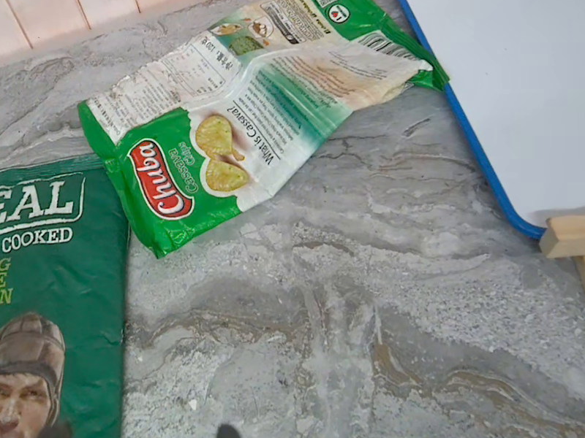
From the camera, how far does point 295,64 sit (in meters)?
0.420

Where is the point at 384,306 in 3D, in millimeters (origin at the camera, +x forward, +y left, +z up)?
(354, -53, -51)

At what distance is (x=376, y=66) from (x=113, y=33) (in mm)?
278

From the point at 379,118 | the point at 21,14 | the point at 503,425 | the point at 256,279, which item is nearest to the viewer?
the point at 503,425

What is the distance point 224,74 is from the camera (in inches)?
17.31

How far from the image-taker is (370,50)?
44.2cm

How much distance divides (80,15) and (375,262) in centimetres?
40.5

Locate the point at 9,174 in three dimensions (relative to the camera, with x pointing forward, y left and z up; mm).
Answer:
(407, 261, 37)

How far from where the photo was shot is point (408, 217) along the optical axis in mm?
383

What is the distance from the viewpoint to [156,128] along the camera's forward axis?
15.62 inches

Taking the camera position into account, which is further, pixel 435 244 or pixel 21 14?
pixel 21 14

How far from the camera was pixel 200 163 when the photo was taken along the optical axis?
394mm

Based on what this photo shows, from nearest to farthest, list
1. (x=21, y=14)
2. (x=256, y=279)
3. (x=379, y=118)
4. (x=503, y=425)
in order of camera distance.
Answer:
(x=503, y=425) < (x=256, y=279) < (x=379, y=118) < (x=21, y=14)

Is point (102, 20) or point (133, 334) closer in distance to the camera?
point (133, 334)

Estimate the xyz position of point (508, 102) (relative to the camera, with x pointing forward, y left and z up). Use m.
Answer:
(0.406, -0.145, 0.080)

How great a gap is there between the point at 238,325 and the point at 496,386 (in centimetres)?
14.7

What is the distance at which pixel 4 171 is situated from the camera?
0.411 metres

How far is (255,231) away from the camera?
1.255 feet

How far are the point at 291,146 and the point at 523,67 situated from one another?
178 millimetres

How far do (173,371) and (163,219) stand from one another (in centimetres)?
10.1

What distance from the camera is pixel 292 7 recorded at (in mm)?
476

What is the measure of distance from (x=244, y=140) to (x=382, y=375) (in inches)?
7.37

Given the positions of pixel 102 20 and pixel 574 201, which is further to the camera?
pixel 102 20
